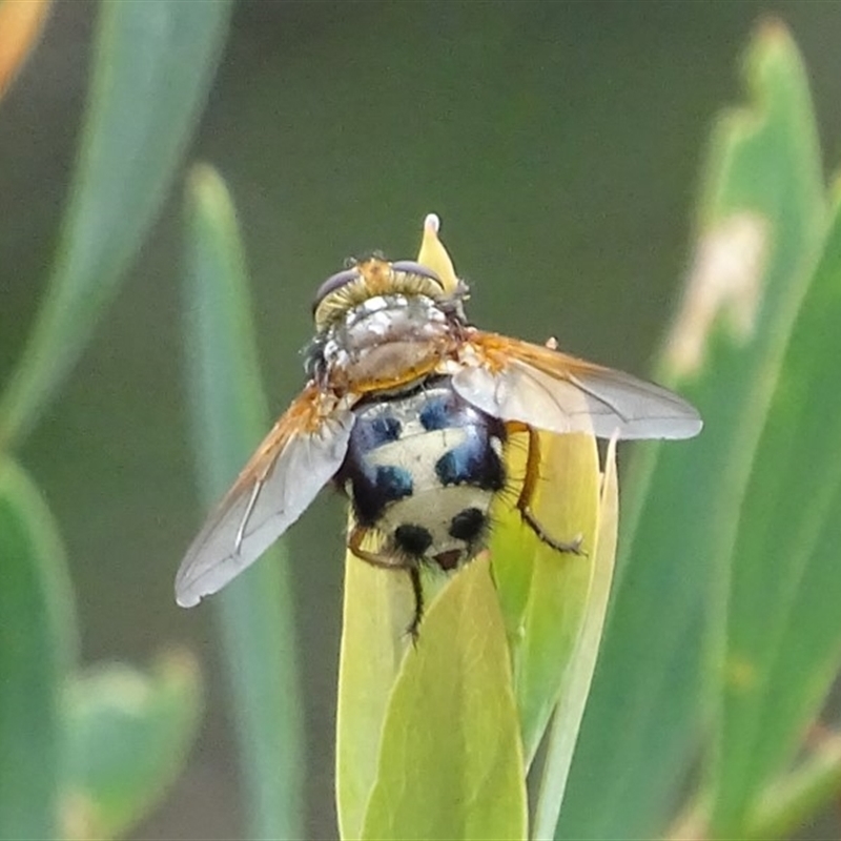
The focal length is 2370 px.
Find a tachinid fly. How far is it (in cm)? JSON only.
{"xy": [415, 426], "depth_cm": 7.4}
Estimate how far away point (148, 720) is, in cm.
9.4
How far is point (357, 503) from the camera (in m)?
0.073
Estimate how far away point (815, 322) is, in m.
0.070
